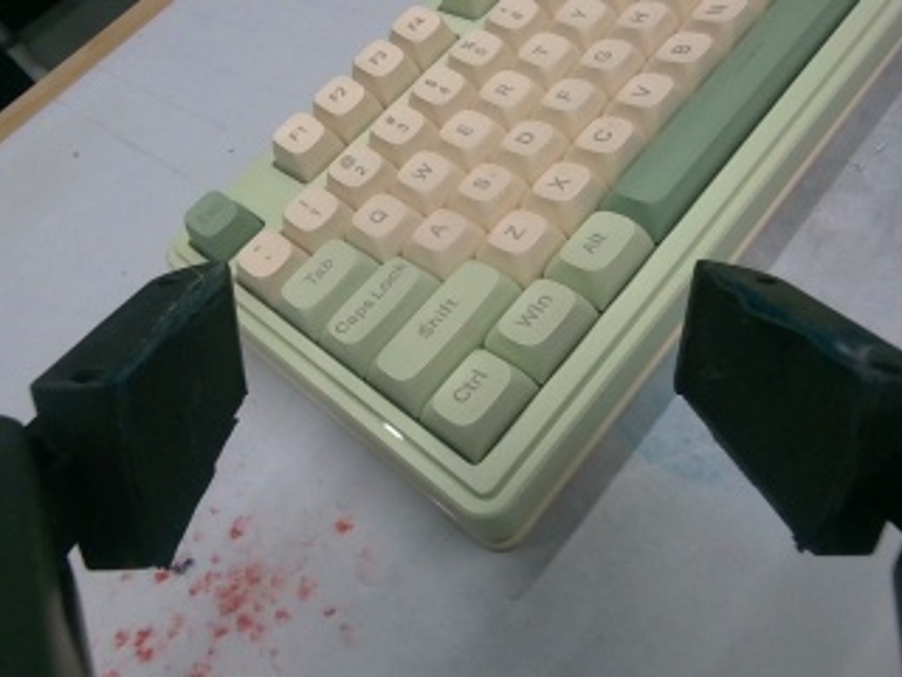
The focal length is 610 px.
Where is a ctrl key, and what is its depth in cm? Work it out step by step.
Position in the image: (483, 396)
Endpoints: (446, 441), (509, 365)
Size in pixels = sqrt((509 - 446)^2 + (441 - 365)^2) = 99 px
Actual size: about 2.2 cm
Depth = focal length * actual size / size in pixels = 610 * 2.2 / 99 = 13.6 cm
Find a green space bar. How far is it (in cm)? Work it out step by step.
Position in the image: (663, 181)
Endpoints: (705, 84), (755, 126)
Size in pixels = sqrt((755 - 705)^2 + (126 - 84)^2) = 65 px
Actual size: about 1.7 cm
Depth = focal length * actual size / size in pixels = 610 * 1.7 / 65 = 16.0 cm
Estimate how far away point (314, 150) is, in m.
0.19
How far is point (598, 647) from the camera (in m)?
0.13
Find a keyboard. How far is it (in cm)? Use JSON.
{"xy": [545, 148], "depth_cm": 16.7}
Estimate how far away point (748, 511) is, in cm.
13.1
